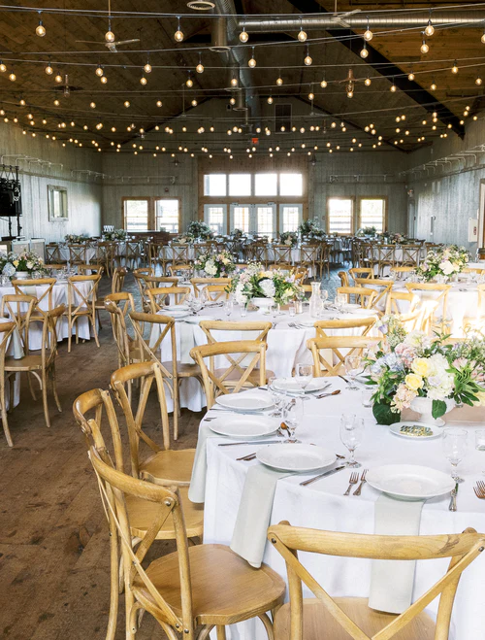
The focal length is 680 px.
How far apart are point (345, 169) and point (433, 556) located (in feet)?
76.5

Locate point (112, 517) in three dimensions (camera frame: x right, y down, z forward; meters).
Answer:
(-0.42, 0.64, 2.19)

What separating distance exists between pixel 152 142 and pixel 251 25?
12.5 m

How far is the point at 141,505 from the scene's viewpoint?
8.62ft

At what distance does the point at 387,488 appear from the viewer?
1953 millimetres

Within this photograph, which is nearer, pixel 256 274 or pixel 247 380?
pixel 247 380

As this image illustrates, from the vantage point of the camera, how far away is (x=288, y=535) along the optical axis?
1.40 metres

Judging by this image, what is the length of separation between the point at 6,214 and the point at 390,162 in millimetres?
13967

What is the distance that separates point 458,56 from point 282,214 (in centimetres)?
1272

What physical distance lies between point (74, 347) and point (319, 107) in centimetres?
1687

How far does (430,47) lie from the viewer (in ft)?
37.8

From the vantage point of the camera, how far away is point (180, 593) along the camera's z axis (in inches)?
76.2

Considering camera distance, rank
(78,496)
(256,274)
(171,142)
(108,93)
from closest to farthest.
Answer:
(78,496), (256,274), (108,93), (171,142)

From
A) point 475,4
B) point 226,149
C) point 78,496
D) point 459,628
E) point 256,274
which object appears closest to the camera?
point 459,628

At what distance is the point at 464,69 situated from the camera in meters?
12.5

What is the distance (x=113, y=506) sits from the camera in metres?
2.09

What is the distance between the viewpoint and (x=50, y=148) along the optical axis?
19.4m

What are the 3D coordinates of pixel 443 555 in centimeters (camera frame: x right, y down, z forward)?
(41, 47, 137)

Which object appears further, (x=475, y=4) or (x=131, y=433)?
(x=475, y=4)

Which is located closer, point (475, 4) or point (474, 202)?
point (475, 4)

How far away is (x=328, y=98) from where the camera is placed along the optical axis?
68.0ft

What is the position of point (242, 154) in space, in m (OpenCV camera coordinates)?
(0.02, -5.79, 23.78)

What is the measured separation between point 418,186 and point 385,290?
16129mm
